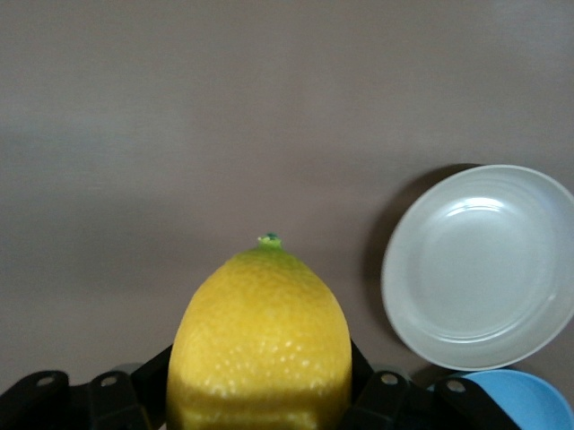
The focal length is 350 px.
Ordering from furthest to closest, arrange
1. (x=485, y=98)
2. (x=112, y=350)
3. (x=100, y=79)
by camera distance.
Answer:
1. (x=112, y=350)
2. (x=485, y=98)
3. (x=100, y=79)

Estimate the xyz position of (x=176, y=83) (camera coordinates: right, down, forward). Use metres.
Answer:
(-0.095, -0.113, 0.289)

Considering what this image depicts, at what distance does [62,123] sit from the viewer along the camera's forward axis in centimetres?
28.9

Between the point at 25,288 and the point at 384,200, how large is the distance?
0.337 metres

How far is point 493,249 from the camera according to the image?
330 millimetres

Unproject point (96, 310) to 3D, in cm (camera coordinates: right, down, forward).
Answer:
(-18.0, 8.5, 32.1)

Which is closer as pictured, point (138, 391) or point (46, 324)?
point (138, 391)

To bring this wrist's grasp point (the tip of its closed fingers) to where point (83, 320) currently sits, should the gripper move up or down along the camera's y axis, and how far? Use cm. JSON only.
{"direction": "down", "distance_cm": 3.2}

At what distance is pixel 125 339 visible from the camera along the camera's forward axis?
328mm

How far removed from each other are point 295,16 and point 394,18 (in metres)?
0.084

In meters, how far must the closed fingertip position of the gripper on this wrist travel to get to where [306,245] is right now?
0.165

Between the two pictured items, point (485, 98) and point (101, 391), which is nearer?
point (101, 391)

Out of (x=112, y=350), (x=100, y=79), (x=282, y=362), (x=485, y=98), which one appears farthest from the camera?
(x=112, y=350)

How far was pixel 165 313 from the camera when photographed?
32.6 cm

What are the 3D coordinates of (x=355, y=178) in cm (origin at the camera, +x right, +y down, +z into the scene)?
(5.9, -3.6, 31.5)

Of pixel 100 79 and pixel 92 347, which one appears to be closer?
pixel 100 79

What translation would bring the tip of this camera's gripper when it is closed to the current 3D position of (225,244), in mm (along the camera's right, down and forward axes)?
(-48, -39, 154)

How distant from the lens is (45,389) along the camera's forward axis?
9.9cm

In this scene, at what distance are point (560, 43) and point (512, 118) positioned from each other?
7.3 cm

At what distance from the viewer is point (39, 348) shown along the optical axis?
0.324 m

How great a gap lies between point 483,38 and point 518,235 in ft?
0.598

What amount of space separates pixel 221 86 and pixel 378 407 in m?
0.270

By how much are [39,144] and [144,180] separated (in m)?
0.091

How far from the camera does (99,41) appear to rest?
280 millimetres

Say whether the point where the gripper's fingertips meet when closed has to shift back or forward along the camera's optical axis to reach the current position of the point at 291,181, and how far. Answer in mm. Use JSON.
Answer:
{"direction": "forward", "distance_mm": 147}

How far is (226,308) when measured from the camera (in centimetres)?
10.5

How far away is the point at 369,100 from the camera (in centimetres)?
30.3
